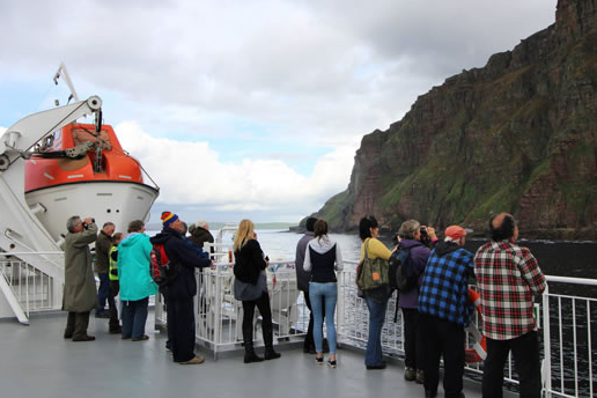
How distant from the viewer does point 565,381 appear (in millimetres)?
13647

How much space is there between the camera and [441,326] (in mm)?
4383

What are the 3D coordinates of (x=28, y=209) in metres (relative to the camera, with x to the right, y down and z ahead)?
(-4.83, 0.20, 9.03)

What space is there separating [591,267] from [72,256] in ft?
164

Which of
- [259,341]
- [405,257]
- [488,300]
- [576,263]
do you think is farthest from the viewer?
[576,263]

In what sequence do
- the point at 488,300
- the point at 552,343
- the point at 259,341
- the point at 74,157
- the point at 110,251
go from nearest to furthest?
the point at 488,300 → the point at 259,341 → the point at 110,251 → the point at 74,157 → the point at 552,343

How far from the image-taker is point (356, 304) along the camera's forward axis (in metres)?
6.52

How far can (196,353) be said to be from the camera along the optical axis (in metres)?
6.24

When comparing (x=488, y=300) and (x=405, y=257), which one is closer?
(x=488, y=300)

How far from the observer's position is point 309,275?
19.8 feet

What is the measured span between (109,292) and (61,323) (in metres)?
1.06

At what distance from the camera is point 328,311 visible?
221 inches

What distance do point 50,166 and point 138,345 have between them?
24.1ft

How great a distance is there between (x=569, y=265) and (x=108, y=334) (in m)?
50.4

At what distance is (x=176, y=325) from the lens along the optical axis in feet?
18.6

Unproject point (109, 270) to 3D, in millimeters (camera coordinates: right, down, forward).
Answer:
(-2957, 1114, 7876)

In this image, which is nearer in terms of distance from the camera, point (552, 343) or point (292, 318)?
point (292, 318)

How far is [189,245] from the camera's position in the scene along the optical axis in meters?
5.66

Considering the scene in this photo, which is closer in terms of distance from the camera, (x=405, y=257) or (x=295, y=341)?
(x=405, y=257)

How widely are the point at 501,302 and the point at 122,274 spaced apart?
4898 millimetres

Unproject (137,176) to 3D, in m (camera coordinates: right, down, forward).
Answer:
(-4.09, -0.57, 12.79)

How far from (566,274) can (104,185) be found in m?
40.3

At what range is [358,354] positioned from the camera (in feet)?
20.3
